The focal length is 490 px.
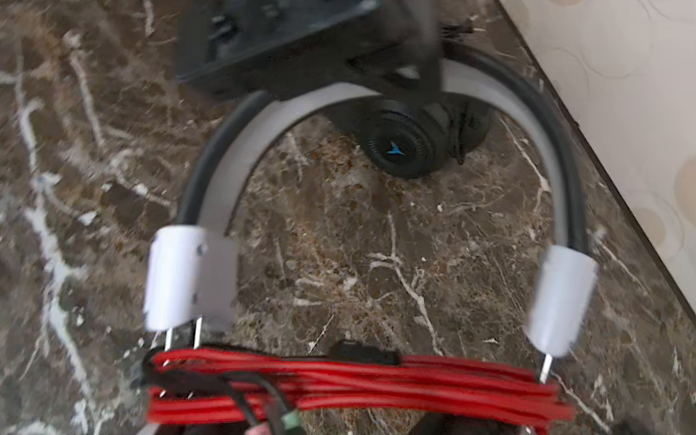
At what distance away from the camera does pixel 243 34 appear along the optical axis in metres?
0.13

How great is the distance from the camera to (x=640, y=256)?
556 mm

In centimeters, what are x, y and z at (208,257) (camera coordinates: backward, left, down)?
(-19.2, 4.7, 1.2)

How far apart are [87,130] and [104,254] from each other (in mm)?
98

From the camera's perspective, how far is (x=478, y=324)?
0.48m

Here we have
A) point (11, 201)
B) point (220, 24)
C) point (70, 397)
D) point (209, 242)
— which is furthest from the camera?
point (11, 201)

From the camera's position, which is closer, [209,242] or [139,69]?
[209,242]

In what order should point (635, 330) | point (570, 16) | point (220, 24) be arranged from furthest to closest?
1. point (570, 16)
2. point (635, 330)
3. point (220, 24)

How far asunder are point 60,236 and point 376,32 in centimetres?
37.0

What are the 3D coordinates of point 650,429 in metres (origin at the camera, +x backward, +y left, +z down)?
(-0.487, -0.328, 0.218)

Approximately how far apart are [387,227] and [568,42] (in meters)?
0.36

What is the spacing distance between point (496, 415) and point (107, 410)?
1.039ft

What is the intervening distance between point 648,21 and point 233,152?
52.1 cm

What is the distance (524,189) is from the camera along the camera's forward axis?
0.54 m

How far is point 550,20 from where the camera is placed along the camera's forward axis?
604 mm

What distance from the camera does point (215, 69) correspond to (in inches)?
5.26

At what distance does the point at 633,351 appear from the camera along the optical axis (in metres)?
0.51

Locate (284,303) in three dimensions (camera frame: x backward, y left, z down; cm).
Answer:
(-44.0, 4.7, 6.6)

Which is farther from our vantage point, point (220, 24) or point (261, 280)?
point (261, 280)

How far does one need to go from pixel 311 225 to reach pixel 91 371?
0.593 ft

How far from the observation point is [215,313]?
196 millimetres

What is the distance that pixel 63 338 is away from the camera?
400mm
